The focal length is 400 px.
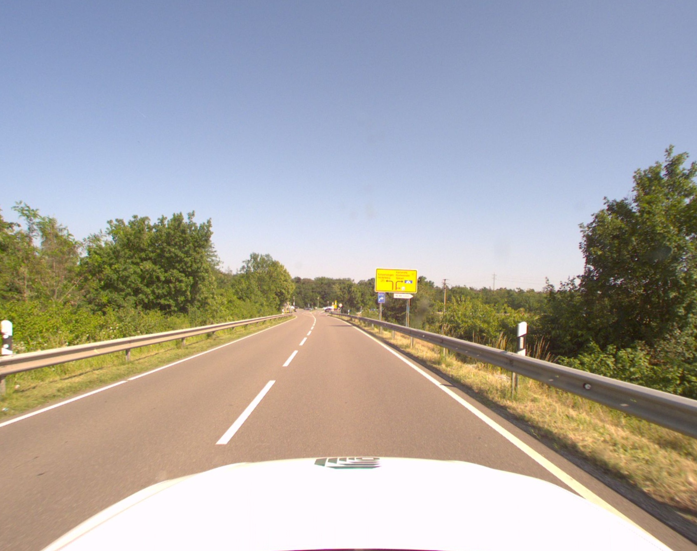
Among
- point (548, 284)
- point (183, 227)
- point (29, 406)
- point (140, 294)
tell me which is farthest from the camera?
point (140, 294)

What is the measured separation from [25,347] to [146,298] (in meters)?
12.8

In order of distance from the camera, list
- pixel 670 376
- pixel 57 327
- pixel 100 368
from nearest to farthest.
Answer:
1. pixel 670 376
2. pixel 100 368
3. pixel 57 327

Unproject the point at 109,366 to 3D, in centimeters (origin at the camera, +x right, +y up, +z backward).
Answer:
(-668, -250, -1082)

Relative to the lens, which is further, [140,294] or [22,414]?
[140,294]

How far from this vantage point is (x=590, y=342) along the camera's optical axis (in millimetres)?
11628

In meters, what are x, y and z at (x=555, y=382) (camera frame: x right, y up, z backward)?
(2.65, -1.37, -5.12)

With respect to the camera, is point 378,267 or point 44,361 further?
point 378,267

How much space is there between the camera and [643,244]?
409 inches

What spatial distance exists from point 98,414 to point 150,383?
254 centimetres

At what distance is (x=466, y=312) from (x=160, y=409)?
737 inches

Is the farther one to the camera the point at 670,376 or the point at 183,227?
the point at 183,227

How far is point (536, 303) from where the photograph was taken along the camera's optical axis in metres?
15.7

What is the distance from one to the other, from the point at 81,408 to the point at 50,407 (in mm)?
516

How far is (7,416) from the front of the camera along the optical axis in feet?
18.5

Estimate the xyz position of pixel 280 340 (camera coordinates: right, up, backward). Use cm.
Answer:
(-327, -306, -1853)

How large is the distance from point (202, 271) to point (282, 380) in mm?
18873

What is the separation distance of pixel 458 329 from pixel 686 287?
1303 centimetres

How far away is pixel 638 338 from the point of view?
1179cm

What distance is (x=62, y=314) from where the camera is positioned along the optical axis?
39.5 ft

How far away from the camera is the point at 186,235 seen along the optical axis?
76.1 ft

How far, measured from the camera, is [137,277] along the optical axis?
2267 cm

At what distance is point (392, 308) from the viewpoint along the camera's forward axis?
40.7m
